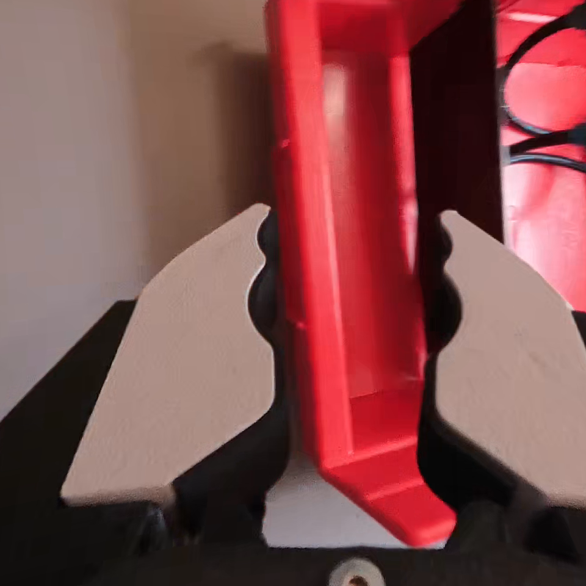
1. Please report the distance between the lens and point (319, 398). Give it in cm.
21.0 cm.
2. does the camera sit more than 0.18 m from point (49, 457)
No.
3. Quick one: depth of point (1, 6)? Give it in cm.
20.9 cm.
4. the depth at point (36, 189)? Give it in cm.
22.2 cm.
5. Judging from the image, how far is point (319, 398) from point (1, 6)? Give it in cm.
20.8 cm.
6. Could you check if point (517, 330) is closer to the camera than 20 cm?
Yes.
